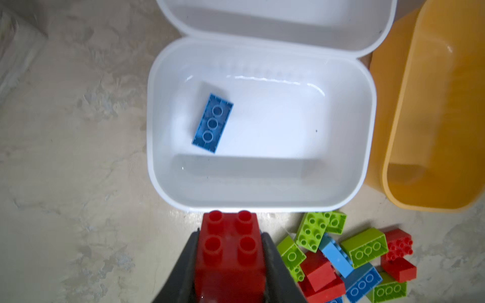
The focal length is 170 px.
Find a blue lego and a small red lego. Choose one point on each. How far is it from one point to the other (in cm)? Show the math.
Blue lego: pixel (218, 107), depth ≈ 21.0 cm
Small red lego: pixel (317, 268), depth ≈ 24.9 cm
Difference in the image plane ≈ 25.7 cm
Depth difference = 24.9 - 21.0 = 3.9 cm
Distance = √(difference in the image plane² + depth difference²) = √(25.7² + 3.9²) = 26.0 cm
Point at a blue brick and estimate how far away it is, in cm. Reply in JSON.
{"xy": [364, 278], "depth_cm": 27.6}
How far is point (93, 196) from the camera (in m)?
0.227
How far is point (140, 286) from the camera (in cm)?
25.1
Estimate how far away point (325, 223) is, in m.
0.244
